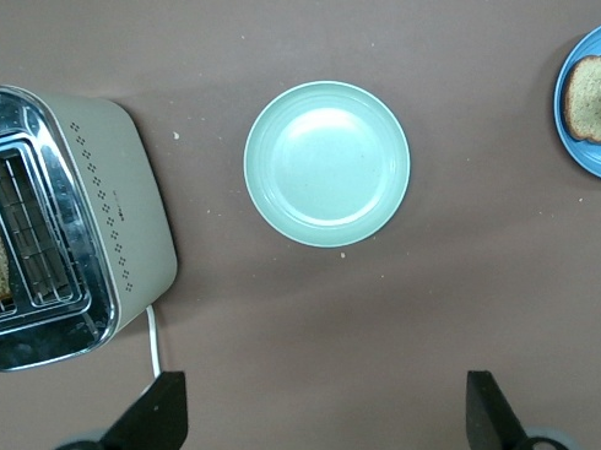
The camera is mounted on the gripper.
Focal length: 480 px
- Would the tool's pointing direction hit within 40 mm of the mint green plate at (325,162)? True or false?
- False.
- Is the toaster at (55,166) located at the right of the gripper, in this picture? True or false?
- False.
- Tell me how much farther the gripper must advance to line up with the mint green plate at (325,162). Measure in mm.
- About 427 mm along the axis.
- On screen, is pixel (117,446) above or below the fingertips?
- Pixel (117,446) appears below the fingertips in the shot.
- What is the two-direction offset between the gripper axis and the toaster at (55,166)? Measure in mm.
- You'd move 251 mm left and 71 mm up.
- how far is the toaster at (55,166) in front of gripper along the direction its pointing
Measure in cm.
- Around 24.8 cm forward.
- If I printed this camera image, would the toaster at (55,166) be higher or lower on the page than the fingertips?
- In the camera image, the toaster at (55,166) appears higher than the fingertips.
